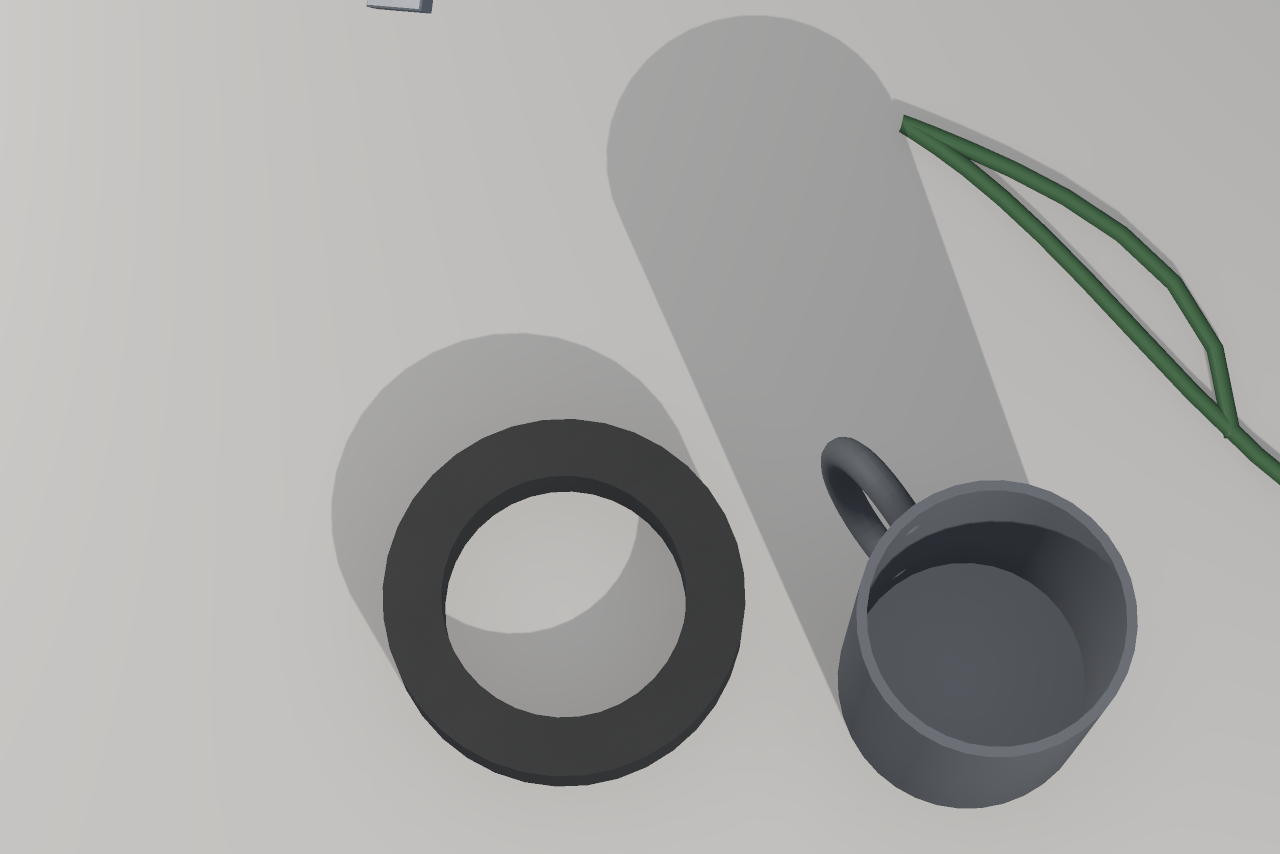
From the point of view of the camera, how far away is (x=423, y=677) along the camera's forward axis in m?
1.186

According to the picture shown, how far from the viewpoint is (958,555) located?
3.940 ft

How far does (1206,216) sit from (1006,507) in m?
0.166

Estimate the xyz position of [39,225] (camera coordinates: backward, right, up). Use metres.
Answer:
(-1.244, -0.194, 0.065)

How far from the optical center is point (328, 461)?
1.226 metres

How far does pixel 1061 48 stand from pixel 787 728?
24.1 cm

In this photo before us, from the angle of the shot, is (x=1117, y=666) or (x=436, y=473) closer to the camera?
(x=1117, y=666)

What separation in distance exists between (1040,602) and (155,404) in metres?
0.288

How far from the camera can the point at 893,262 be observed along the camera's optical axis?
1.240m

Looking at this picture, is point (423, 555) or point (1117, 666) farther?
point (423, 555)

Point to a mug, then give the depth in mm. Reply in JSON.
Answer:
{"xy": [975, 631], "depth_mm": 1209}

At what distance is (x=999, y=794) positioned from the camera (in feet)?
3.850

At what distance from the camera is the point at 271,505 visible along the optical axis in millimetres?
1223

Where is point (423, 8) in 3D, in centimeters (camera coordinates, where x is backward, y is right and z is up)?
(-106.1, -6.0, 11.5)

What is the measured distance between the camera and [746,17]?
1.259m

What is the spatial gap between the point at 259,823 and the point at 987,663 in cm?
23.3

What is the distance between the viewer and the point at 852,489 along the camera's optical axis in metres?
1.178
